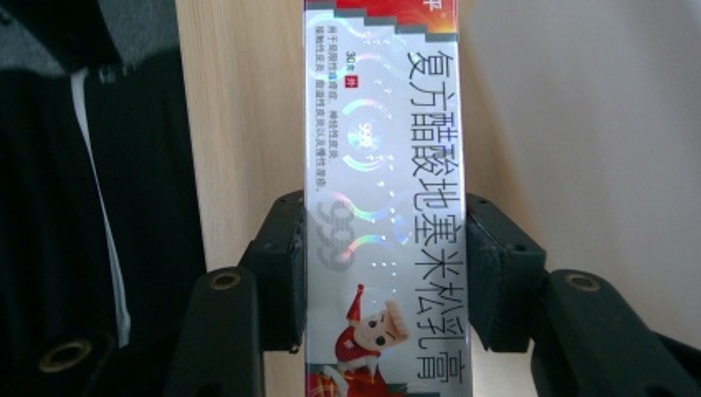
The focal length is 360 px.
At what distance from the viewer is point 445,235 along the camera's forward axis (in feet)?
0.285

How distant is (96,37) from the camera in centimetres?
35.4

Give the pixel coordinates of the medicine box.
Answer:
(384, 217)

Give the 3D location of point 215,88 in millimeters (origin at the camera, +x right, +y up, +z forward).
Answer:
(-81, 66, 216)

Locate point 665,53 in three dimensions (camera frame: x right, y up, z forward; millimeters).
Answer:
(212, 97, 240)

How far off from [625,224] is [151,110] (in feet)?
1.076

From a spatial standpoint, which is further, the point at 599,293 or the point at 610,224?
the point at 610,224

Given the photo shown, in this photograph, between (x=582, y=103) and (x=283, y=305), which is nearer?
(x=283, y=305)

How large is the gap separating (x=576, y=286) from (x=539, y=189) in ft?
0.533

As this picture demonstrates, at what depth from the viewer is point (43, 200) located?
0.798ft

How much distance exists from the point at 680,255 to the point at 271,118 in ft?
0.823

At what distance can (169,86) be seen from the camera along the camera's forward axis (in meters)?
0.271

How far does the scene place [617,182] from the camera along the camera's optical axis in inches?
8.51

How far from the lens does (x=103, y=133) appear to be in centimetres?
26.8

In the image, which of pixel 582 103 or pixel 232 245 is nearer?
pixel 232 245

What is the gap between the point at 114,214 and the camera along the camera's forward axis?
252 mm

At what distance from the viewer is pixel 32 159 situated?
0.251 m

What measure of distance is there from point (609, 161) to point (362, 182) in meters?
0.204
